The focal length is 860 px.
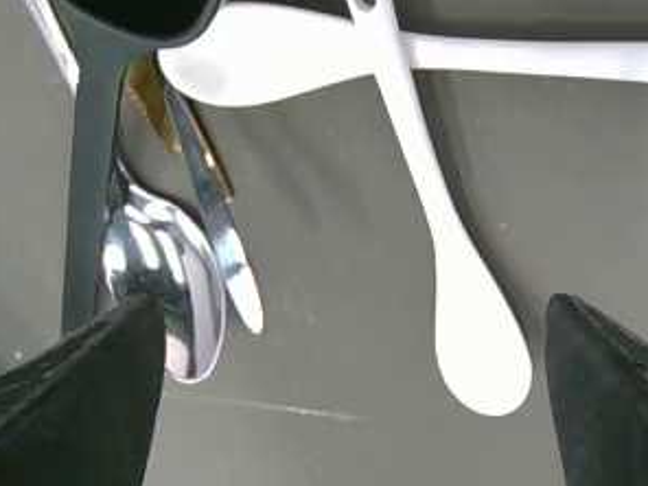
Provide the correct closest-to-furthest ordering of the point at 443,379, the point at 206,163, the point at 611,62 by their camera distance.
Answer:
the point at 611,62 → the point at 206,163 → the point at 443,379

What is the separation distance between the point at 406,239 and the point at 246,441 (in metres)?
0.109

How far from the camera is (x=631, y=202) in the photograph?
19.0 centimetres

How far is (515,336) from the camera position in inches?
8.42

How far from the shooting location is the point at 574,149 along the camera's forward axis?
0.186 meters

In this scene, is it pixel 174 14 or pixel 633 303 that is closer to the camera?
pixel 174 14

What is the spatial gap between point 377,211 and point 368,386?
64mm

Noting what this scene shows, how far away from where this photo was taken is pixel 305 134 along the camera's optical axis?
20.7 centimetres

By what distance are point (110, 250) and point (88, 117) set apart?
5.1 centimetres

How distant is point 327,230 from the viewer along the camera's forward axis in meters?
0.223

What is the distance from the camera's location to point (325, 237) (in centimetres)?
22.5

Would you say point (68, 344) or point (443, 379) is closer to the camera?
point (68, 344)

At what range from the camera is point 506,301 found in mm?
217

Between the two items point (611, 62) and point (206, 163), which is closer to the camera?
point (611, 62)

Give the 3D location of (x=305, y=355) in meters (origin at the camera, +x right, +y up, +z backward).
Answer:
(-0.005, -0.033, -0.255)

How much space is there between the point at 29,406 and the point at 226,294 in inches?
5.82

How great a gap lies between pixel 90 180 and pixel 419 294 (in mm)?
88

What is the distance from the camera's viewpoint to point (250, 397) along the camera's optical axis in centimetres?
27.4

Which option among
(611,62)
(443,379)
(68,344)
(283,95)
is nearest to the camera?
(68,344)

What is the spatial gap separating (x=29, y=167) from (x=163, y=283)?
0.167ft

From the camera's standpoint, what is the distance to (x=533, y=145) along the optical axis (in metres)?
0.189

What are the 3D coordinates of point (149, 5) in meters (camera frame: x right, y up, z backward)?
(-0.035, 0.049, -0.175)

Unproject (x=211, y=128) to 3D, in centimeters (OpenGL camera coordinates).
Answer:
(-2.8, 2.9, -21.5)
